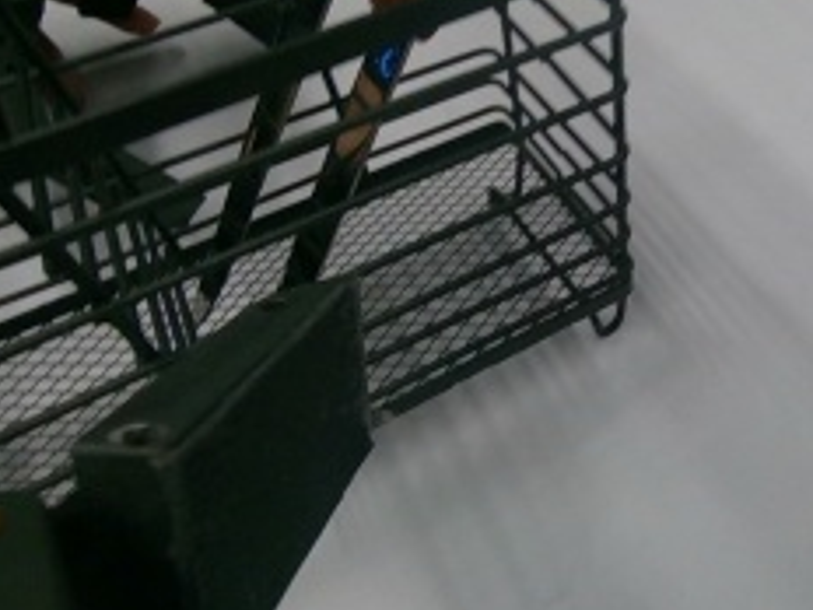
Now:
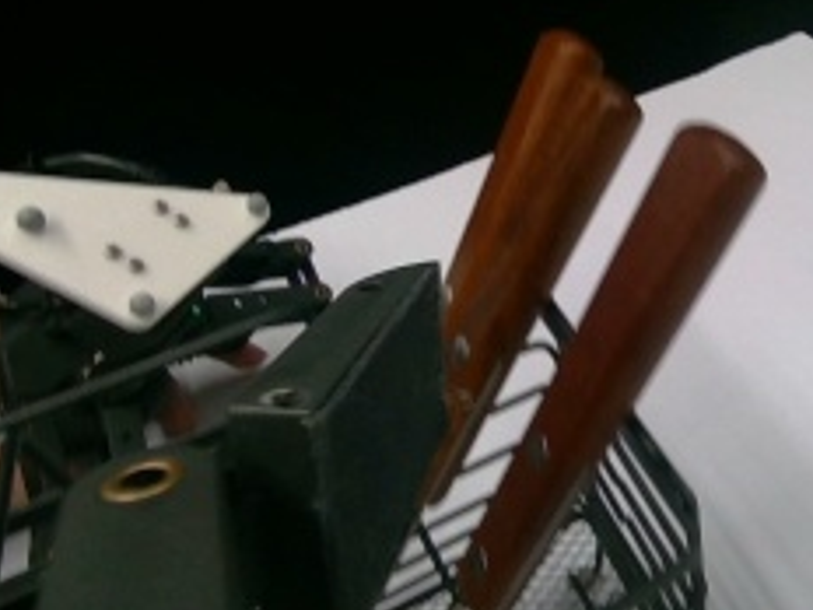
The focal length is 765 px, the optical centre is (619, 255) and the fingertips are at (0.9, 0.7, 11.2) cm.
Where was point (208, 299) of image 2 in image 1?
out of view
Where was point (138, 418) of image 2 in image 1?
[17, 45]
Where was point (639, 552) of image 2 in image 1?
[560, 156]
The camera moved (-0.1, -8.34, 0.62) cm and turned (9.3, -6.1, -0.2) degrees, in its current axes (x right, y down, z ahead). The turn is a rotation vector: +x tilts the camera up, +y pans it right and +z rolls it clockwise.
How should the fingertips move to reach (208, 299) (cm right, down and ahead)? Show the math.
Match in image 1: out of view, so can't triangulate
Depth ≈ 28.9 cm
Right of the camera = (x − centre x) × depth ÷ focal length = (208 − 619) × 28.9 ÷ 765 = -15.5 cm
Down from the camera = (y − centre y) × depth ÷ focal length = (299 − 255) × 28.9 ÷ 765 = 1.7 cm
Offset = (right, down, depth) − fingertips = (-15.5, 1.7, 28.9) − (0.9, 0.7, 11.2) = (-16.4, 1.0, 17.7) cm
Between the fingers? no
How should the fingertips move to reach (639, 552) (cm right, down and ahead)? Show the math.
Match in image 1: (560, 156)
Lens distortion: small
Without the rotation = (560, 156) rotated by (-9.3, 6.1, 0.2) degrees = (642, 281)
Shift in y = 281 − 552 = -271 px
Pixels from centre = 281 − 255 = 26 px
Depth = (focal length × move down − pixels from centre × move ahead) ÷ shift = (765 × (-8.34) − 26 × 0.62) ÷ (-271) = (-6380.1 − 16.12) ÷ (-271) = -6396.22 ÷ (-271) = 23.6 cm
Right of the camera = (x − centre x) × depth ÷ focal length = (639 − 619) × 23.6 ÷ 765 = 0.6 cm
Down from the camera = (y − centre y) × depth ÷ focal length = (552 − 255) × 23.6 ÷ 765 = 9.2 cm
Offset = (right, down, depth) − fingertips = (0.6, 9.2, 23.6) − (0.9, 0.7, 11.2) = (-0.3, 8.5, 12.4) cm
Between the fingers? no
